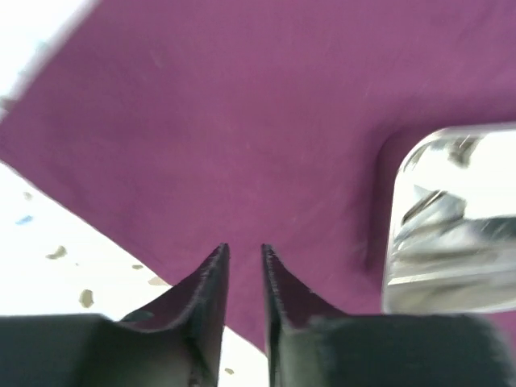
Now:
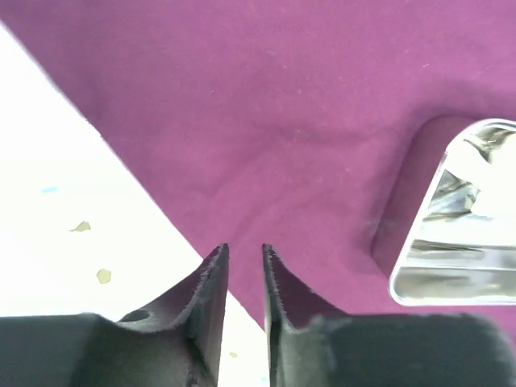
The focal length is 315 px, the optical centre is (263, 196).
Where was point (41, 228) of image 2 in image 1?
[24, 259]
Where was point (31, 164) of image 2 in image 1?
[6, 201]
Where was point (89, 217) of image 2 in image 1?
[64, 244]
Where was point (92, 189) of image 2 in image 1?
[63, 218]
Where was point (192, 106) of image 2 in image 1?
[139, 131]
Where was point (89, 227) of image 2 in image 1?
[65, 252]
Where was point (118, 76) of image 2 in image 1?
[68, 114]
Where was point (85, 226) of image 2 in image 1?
[61, 250]
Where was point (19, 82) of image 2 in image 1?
out of view
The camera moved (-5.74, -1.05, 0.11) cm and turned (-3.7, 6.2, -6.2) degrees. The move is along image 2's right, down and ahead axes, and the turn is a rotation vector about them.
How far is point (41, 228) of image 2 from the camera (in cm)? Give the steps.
Match in image 1: (24, 259)
Lens distortion: small
Without the rotation = (24, 259) rotated by (3.7, -6.2, 6.2) degrees = (-37, 213)
Shift in x = -37 − 41 = -78 px
Pixels from centre = -37 − 263 = -300 px
Depth = (focal length × move right − pixels from centre × move ahead) / shift = (315 × (-5.74) − (-300) × 0.11) / (-78) = (-1808.1 − (-33)) / (-78) = -1775.1 / (-78) = 22.8 cm
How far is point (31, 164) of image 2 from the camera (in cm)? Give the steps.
Match in image 1: (6, 201)
Lens distortion: small
Without the rotation = (6, 201) rotated by (3.7, -6.2, 6.2) degrees = (-56, 147)
Shift in x = -56 − 31 = -87 px
Pixels from centre = -56 − 263 = -319 px
Depth = (focal length × move right − pixels from centre × move ahead) / shift = (315 × (-5.74) − (-319) × 0.11) / (-87) = (-1808.1 − (-35.09)) / (-87) = -1773.01 / (-87) = 20.4 cm
